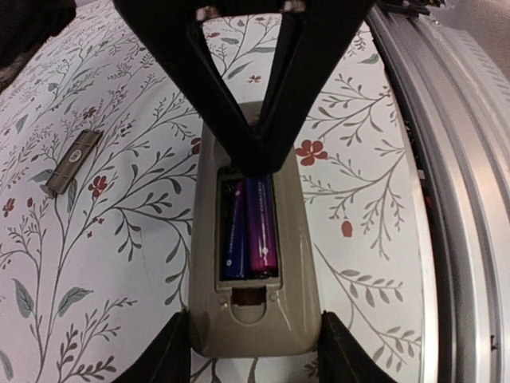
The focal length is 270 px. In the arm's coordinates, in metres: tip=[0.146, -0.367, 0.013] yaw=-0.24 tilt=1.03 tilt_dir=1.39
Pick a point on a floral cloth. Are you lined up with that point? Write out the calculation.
Floral cloth: pixel (94, 258)
Where the gripper would land if lowered straight down: (253, 325)
Error right in the image ≈ -0.086 m
Error up in the image ≈ 0.029 m
Image right, in the arm's axes = (cos(yaw), sin(yaw)) = (cos(-0.24), sin(-0.24)) = (0.971, -0.238)
Image up, in the arm's axes = (-sin(yaw), cos(yaw)) = (0.238, 0.971)
Move = error right × image right + error up × image up = -0.086 × (0.971, -0.238) + 0.029 × (0.238, 0.971) = (-0.077, 0.049) m
New position = tip + move = (0.146, -0.367) + (-0.077, 0.049) = (0.069, -0.318) m
Distance to move = √((-0.077)² + 0.049²) = 0.091 m
Lined up (within 0.02 m)? 0.091 ≥ 0.02, so no
